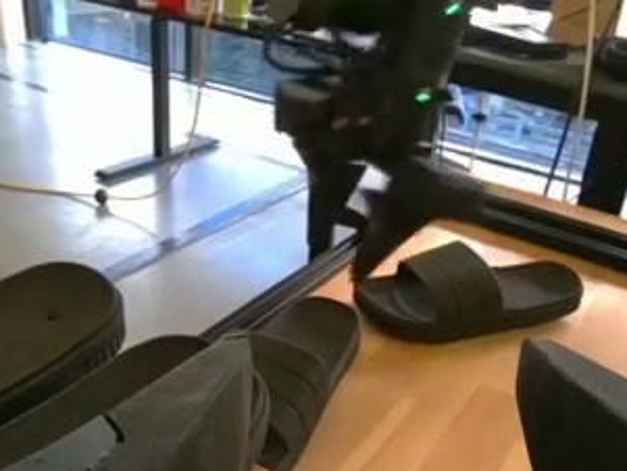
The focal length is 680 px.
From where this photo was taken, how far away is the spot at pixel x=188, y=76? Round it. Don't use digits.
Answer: three hundred sixty-seven centimetres
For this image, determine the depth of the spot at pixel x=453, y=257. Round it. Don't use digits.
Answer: sixty-five centimetres
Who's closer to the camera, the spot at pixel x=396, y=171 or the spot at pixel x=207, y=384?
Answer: the spot at pixel x=207, y=384
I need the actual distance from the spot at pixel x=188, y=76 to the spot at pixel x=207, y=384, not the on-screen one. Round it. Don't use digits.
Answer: three hundred seventy-five centimetres
